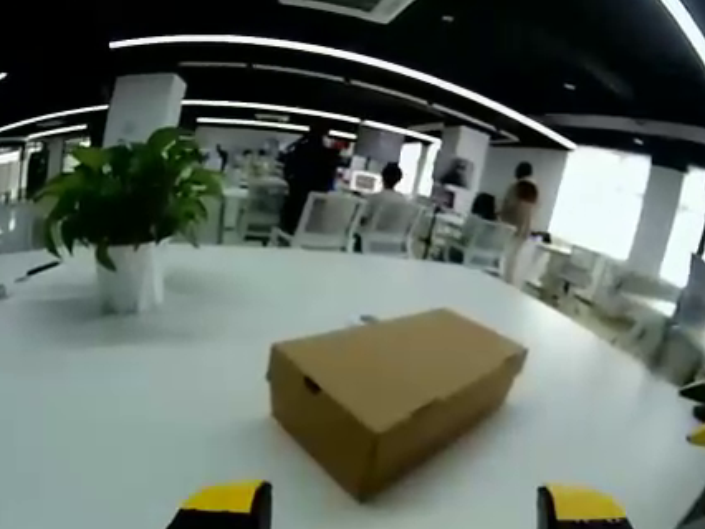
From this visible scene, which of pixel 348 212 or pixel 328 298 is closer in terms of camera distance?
pixel 328 298

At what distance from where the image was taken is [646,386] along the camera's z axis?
1.762 feet

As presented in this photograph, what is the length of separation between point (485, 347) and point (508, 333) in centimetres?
37.6

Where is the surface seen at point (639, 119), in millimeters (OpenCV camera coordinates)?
(3082, -1853, 2736)

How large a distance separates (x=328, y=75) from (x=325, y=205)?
3.441 metres

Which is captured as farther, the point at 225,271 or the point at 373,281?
the point at 373,281

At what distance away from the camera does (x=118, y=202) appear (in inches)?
18.95

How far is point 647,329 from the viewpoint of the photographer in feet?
5.405

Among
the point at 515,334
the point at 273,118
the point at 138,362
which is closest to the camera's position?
the point at 138,362

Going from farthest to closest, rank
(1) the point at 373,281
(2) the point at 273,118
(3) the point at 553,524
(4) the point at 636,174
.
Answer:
(2) the point at 273,118, (4) the point at 636,174, (1) the point at 373,281, (3) the point at 553,524

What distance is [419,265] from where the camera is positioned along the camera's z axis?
4.131ft

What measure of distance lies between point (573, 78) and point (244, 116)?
5150mm

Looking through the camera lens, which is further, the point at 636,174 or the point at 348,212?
the point at 636,174

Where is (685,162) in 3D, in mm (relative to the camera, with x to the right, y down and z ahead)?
(4110, -1604, 2836)

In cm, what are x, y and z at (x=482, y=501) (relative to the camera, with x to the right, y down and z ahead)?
(12.1, 22.8, 26.5)

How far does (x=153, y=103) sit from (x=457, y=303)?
5461 mm

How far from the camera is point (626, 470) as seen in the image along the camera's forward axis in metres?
0.293

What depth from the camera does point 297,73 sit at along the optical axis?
15.408 feet

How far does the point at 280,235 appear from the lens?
2411 millimetres

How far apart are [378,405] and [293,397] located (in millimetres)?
97

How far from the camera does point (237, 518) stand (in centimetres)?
7.5

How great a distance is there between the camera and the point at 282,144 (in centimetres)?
610.0

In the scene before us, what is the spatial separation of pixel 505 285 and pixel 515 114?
13.263 feet
